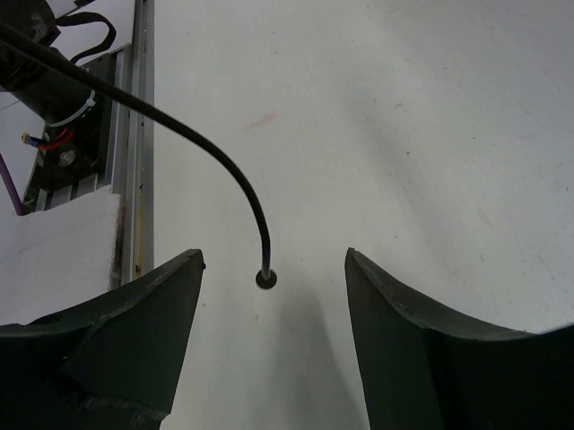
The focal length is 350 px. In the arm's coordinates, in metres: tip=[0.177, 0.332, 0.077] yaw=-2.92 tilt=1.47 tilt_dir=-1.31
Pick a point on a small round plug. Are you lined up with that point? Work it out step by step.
Small round plug: at (268, 282)
Where the gripper would land, going straight down: (309, 307)
Gap right in the image ≈ -0.026 m
Gap up in the image ≈ 0.018 m
Image right, in the arm's axes = (cos(yaw), sin(yaw)) = (cos(-2.92), sin(-2.92)) = (-0.976, -0.220)
Image up, in the arm's axes = (-sin(yaw), cos(yaw)) = (0.220, -0.976)
Move = gap right × image right + gap up × image up = -0.026 × (-0.976, -0.220) + 0.018 × (0.220, -0.976) = (0.029, -0.012) m
New position = tip + move = (0.177, 0.332) + (0.029, -0.012) = (0.206, 0.320) m
Distance to move = √(0.029² + (-0.012)²) = 0.031 m
Lined up (within 0.02 m)? 0.031 ≥ 0.02, so no
